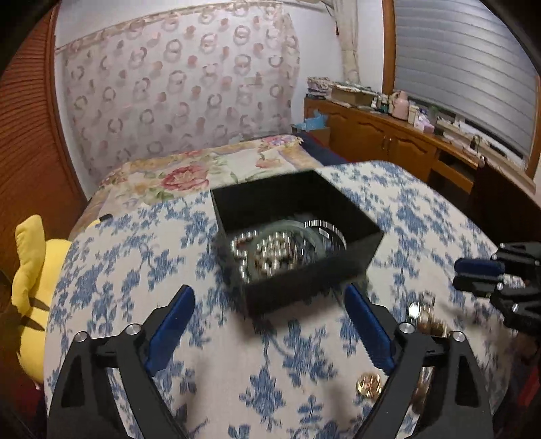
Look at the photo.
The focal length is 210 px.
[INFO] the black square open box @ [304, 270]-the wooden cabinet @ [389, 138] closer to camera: black square open box
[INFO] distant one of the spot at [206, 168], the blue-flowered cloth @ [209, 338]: spot at [206, 168]
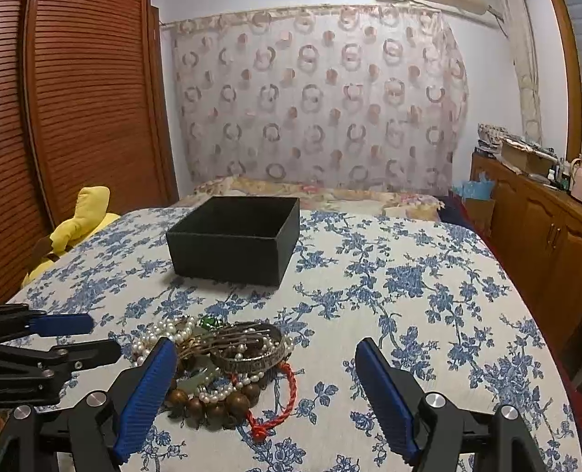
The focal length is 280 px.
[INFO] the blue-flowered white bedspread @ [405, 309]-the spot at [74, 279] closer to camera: blue-flowered white bedspread @ [405, 309]
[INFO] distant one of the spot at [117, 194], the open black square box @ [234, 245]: spot at [117, 194]
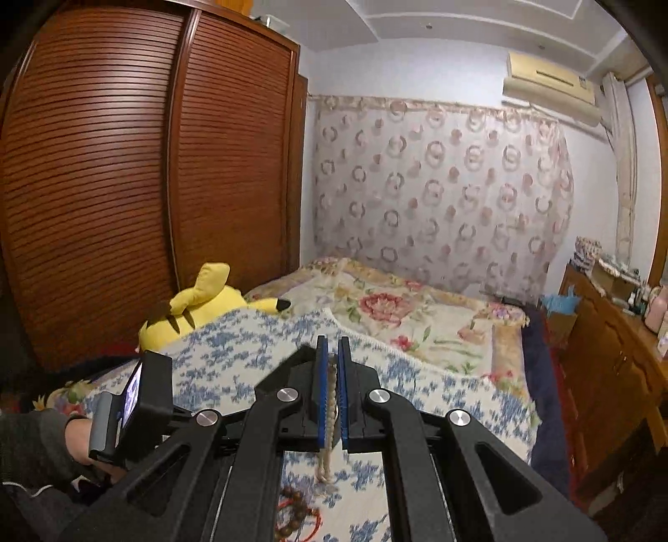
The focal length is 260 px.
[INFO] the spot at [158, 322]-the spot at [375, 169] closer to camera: spot at [158, 322]
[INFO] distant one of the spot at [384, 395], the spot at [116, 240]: spot at [116, 240]
